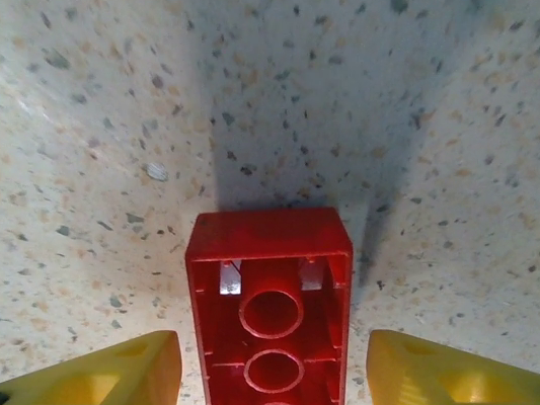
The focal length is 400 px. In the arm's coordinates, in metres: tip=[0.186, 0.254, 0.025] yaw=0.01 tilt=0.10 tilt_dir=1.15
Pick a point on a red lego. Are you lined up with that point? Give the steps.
Red lego: at (270, 272)
Where the gripper would land: (273, 350)
Offset right in the image ≈ -0.001 m
Offset up in the image ≈ 0.024 m
Image right, in the arm's axes = (cos(yaw), sin(yaw)) = (cos(0.01), sin(0.01)) = (1.000, 0.010)
Image up, in the arm's axes = (-sin(yaw), cos(yaw)) = (-0.010, 1.000)
Move = offset right × image right + offset up × image up = -0.001 × (1.000, 0.010) + 0.024 × (-0.010, 1.000) = (-0.001, 0.024) m
Target = tip + move = (0.186, 0.254) + (-0.001, 0.024) = (0.185, 0.278) m
Length of the move = √((-0.001)² + 0.024²) = 0.024 m
Lined up (within 0.02 m)? 0.024 ≥ 0.02, so no
